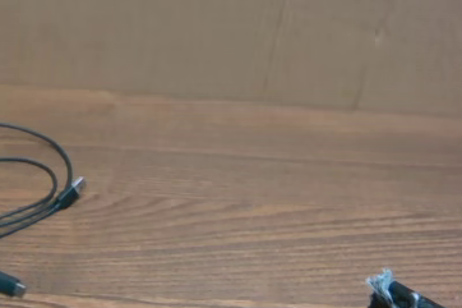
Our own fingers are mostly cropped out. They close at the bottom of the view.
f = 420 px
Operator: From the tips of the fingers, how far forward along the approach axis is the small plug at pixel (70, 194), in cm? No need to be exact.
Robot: 25 centimetres
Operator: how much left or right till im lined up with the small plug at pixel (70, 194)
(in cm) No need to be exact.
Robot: 9 centimetres to the left
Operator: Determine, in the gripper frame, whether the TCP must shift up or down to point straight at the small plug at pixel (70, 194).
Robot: down
